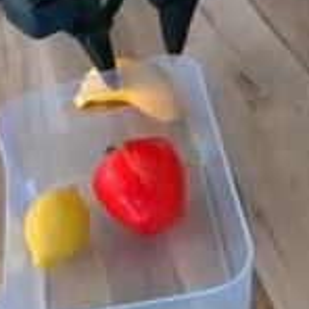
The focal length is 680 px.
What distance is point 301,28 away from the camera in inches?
24.13

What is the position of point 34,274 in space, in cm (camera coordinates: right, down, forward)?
(-8.3, 8.4, 47.5)

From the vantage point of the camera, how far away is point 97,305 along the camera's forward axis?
0.445 meters

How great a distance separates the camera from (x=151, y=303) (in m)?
0.344

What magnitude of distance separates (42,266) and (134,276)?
0.212 ft

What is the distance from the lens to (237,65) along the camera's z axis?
0.596m

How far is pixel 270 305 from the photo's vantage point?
424mm

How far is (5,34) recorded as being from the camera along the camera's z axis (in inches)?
28.51

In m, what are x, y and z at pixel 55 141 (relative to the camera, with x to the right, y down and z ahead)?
(-0.080, -0.012, 0.557)

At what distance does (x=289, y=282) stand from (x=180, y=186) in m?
0.091

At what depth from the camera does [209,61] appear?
23.99 inches

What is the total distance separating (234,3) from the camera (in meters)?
0.661

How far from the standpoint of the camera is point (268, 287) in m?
0.434

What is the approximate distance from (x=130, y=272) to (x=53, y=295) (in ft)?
0.178

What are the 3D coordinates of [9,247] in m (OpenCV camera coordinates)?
(-0.092, 0.059, 0.433)
